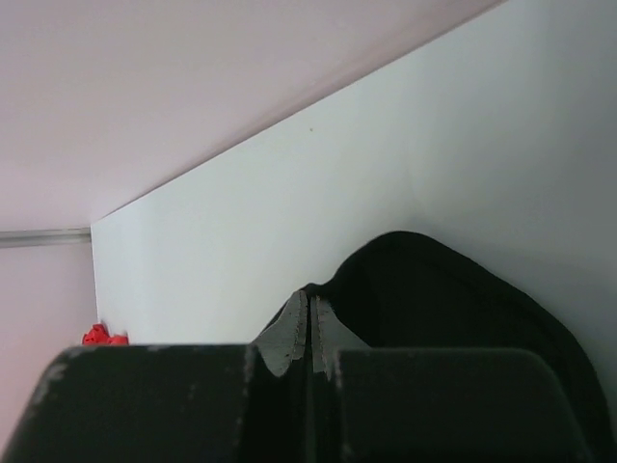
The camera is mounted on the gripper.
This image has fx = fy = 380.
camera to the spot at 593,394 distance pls 12.2cm
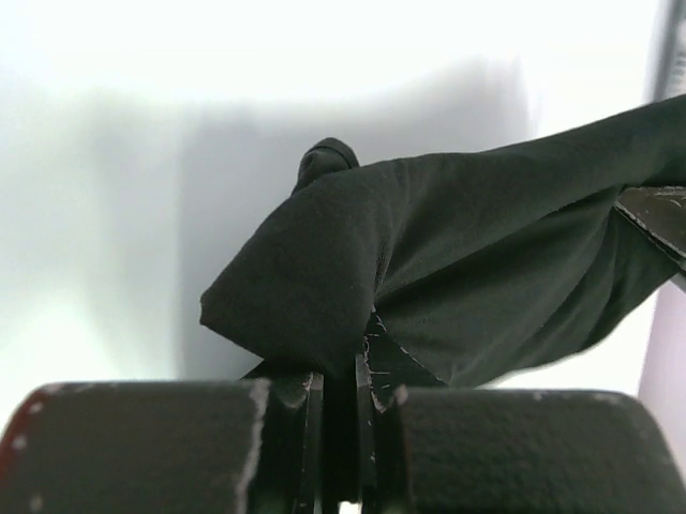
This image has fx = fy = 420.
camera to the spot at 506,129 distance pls 29.4cm
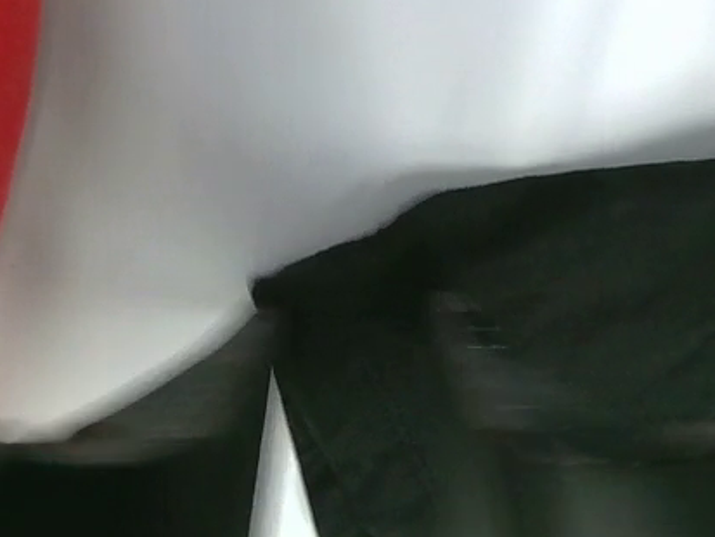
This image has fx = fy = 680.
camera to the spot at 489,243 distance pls 15.2cm
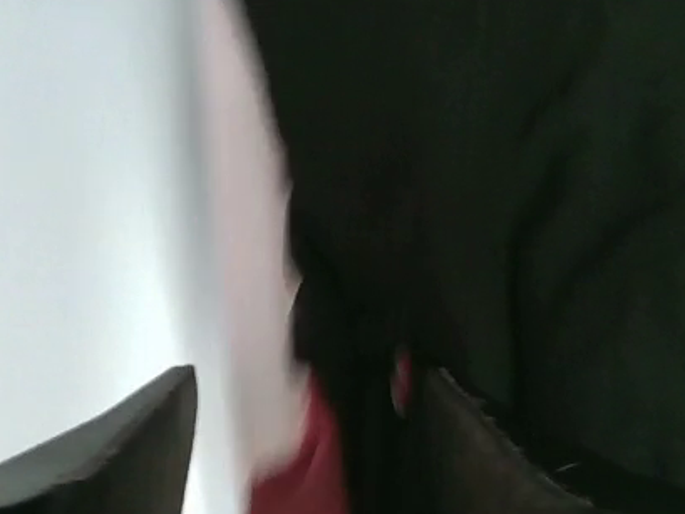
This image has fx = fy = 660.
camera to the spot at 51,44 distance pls 24.5cm
